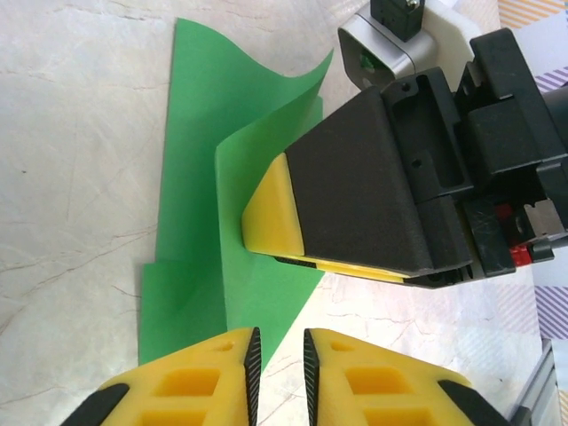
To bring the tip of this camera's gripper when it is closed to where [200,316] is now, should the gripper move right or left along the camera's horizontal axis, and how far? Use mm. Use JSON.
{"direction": "left", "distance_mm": 33}

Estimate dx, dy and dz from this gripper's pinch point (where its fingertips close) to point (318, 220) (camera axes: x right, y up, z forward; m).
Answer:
(0.011, 0.033, 0.015)

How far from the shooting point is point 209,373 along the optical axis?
71mm

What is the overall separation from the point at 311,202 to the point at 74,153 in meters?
0.08

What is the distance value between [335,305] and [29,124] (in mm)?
167

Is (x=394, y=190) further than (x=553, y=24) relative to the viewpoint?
No

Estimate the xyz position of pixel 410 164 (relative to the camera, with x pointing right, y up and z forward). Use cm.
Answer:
(4.0, 1.5, 10.6)

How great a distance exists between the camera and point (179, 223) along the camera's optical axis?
0.14m

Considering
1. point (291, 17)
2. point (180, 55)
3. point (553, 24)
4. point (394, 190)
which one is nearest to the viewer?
point (394, 190)

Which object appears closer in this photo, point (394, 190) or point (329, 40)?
point (394, 190)

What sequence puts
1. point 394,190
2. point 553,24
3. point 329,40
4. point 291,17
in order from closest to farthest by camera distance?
point 394,190 < point 291,17 < point 329,40 < point 553,24

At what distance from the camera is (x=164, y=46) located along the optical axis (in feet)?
0.47

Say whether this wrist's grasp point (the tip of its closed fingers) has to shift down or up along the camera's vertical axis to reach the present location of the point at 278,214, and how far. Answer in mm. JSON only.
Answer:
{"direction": "up", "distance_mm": 35}

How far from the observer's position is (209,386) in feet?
0.24

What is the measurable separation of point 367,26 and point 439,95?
0.07 m

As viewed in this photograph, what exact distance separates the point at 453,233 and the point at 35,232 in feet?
0.41

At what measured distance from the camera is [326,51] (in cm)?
21.9

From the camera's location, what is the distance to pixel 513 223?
100 mm

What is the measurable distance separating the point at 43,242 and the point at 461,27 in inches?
6.50

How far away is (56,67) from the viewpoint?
114 mm

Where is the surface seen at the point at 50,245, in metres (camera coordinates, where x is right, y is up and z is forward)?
(-0.072, -0.010, 0.109)

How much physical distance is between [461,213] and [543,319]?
0.63 meters

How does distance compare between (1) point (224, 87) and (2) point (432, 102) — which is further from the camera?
(1) point (224, 87)

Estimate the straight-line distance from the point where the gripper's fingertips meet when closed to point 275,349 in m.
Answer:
0.08

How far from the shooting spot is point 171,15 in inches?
5.74

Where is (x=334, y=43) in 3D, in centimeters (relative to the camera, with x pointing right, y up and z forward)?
(3.6, 11.1, 22.6)

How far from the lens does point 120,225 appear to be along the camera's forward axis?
0.406 feet
